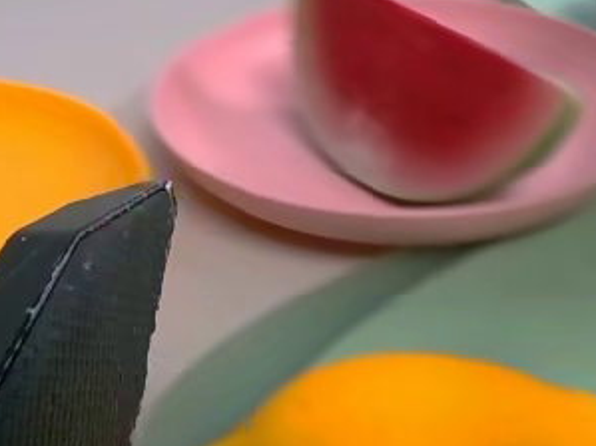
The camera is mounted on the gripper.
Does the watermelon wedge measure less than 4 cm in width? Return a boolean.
False
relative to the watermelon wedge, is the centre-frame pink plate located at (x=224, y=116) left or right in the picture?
Left
